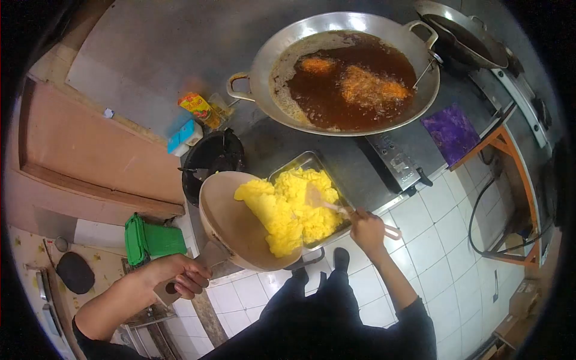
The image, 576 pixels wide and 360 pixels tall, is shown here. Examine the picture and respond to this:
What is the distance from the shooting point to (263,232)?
0.542 meters

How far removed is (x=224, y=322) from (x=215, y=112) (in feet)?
6.410

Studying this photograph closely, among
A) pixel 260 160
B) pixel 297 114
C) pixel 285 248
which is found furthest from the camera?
pixel 260 160

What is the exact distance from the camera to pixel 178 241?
1526mm

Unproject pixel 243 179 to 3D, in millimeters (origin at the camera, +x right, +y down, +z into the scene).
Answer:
(-131, -15, 561)

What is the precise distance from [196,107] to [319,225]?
27.58 inches

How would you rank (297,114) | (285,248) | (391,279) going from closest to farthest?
(391,279) < (297,114) < (285,248)

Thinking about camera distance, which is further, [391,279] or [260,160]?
[260,160]

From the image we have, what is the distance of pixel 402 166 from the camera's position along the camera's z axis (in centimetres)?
49.6

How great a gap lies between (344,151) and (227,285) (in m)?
1.596

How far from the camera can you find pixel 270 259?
47.4 centimetres

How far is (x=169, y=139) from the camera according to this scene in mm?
825

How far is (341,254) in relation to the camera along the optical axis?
116.5 cm

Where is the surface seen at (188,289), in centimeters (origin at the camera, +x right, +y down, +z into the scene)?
(-13.1, 14.2, 19.3)

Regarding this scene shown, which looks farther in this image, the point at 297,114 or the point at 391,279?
the point at 297,114

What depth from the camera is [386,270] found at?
1.118 feet

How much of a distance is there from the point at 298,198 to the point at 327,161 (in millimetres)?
173

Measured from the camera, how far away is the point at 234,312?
142.6cm

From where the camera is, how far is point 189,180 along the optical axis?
676 mm

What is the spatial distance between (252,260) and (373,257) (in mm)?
307

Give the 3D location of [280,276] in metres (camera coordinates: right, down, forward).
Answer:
(-0.043, 0.756, 1.368)

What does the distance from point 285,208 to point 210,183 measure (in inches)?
9.82

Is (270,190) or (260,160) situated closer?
(270,190)
